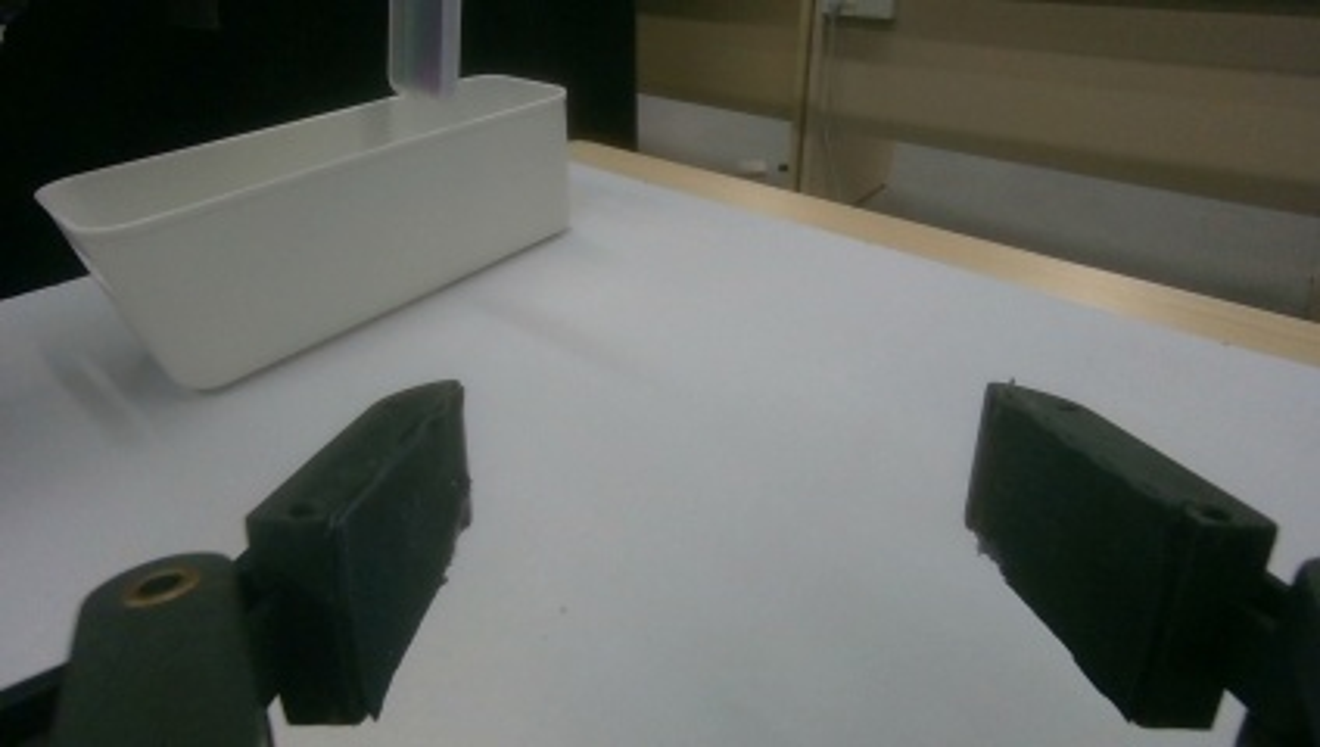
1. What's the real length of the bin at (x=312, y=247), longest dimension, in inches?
10.2
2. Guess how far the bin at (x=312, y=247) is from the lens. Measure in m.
0.348
